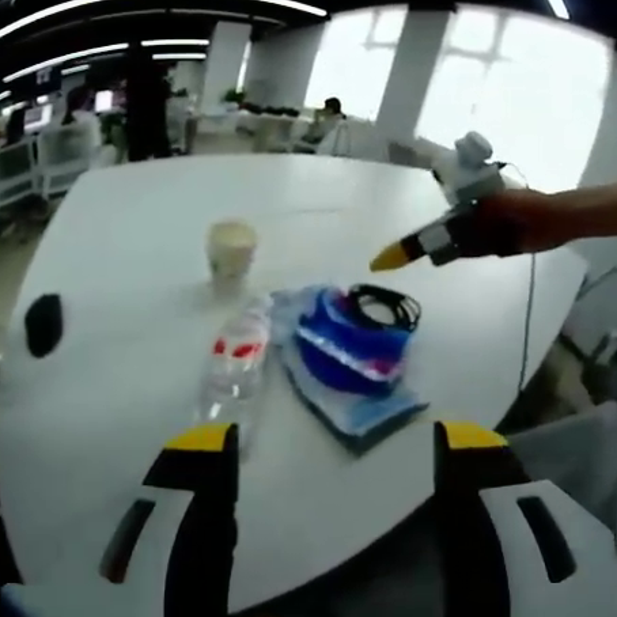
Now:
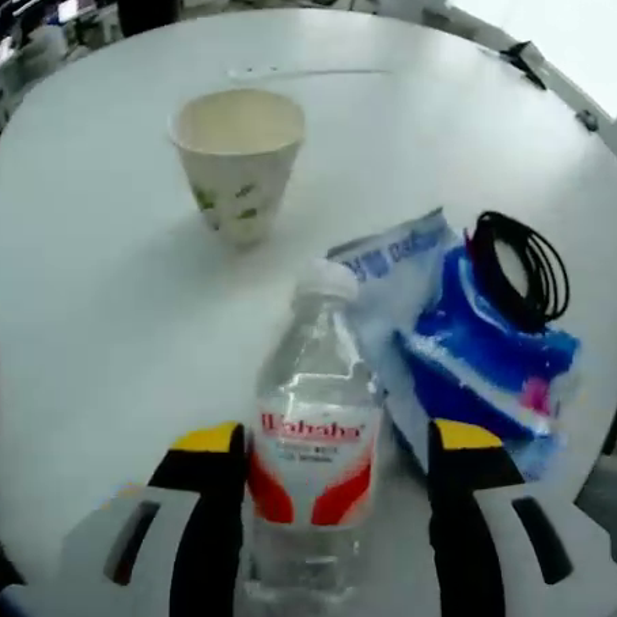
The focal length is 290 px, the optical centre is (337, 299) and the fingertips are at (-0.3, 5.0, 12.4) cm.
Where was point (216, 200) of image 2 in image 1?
[220, 268]
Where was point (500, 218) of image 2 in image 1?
[375, 288]
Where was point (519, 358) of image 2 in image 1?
[365, 343]
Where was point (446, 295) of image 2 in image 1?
[319, 312]
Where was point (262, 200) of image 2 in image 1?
[237, 270]
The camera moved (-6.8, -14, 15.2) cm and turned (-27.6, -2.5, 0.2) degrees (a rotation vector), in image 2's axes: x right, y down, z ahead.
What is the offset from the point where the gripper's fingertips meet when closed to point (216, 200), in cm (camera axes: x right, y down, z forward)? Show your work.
Match in image 1: (220, 268)
Lens distortion: noticeable, but triangulation still works here
Without the rotation = (220, 268) rotated by (27.6, 2.5, -0.2) degrees = (213, 108)
Disparity in y = 108 - 200 = -92 px
Pixels from centre = 108 - 299 = -191 px
Depth = (focal length · move down - pixels from centre · move ahead) / disparity = (290 · (-14) - (-191) · 15.2) / (-92) = (-4060 - (-2903.2)) / (-92) = -1156.8 / (-92) = 12.6 cm
Right of the camera ≈ -5.8 cm
Down from the camera ≈ -4.8 cm
From the fingertips = (right, down, depth) - fingertips = (-5.8, -4.8, 12.6) - (-0.3, 5.0, 12.4) = (-5.5, -9.8, 0.2) cm
Is that point where the fingertips would close? no
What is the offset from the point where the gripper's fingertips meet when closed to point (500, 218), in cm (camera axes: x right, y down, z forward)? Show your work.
Match in image 1: (375, 288)
Lens distortion: too large to triangulate
Estimated depth ≈ 21.5 cm
Right of the camera ≈ 14.2 cm
Down from the camera ≈ -7.0 cm
From the fingertips = (right, down, depth) - fingertips = (14.2, -7.0, 21.5) - (-0.3, 5.0, 12.4) = (14.5, -12.0, 9.1) cm
Is that point where the fingertips would close? no
